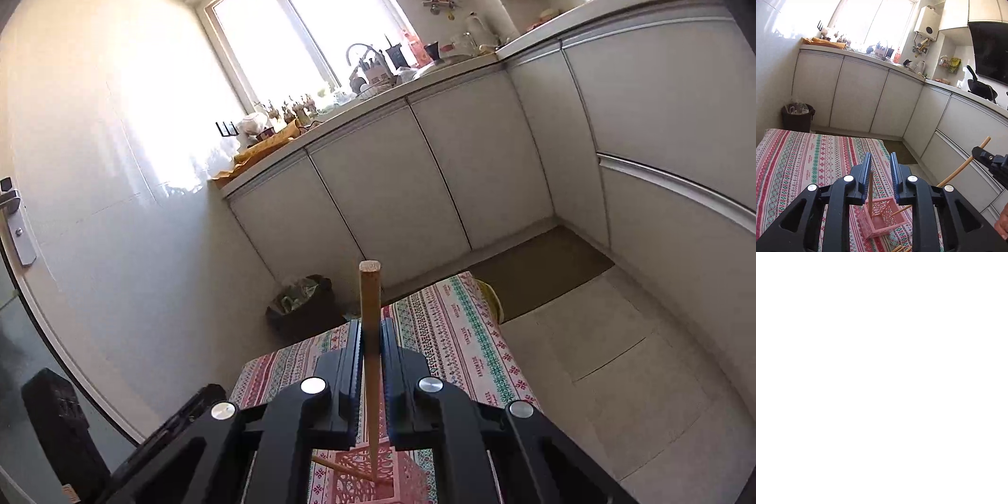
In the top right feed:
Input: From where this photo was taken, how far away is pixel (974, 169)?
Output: 54.0 centimeters
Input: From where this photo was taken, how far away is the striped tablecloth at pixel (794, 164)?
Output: 30.5 centimeters
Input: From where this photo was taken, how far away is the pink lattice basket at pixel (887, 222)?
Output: 23.2 centimeters
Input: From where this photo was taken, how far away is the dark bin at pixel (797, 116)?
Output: 64.6 centimeters
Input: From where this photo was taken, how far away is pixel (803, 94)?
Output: 81.9 centimeters
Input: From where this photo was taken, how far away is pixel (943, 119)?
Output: 85.0 centimeters
